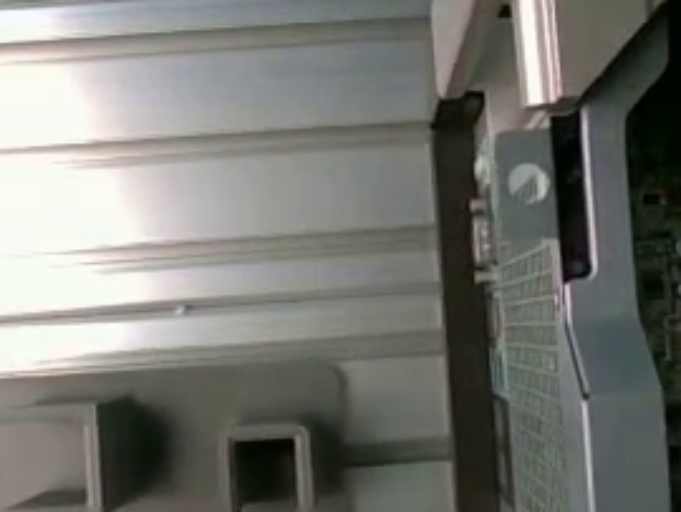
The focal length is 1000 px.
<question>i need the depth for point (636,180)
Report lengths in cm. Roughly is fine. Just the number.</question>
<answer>36</answer>
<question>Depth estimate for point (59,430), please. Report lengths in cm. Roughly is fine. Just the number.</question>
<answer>37</answer>
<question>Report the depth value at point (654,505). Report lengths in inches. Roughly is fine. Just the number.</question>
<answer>8</answer>
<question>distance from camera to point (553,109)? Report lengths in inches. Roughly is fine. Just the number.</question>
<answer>9</answer>
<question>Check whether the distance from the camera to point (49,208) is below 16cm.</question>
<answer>No</answer>
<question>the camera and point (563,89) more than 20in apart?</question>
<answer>No</answer>
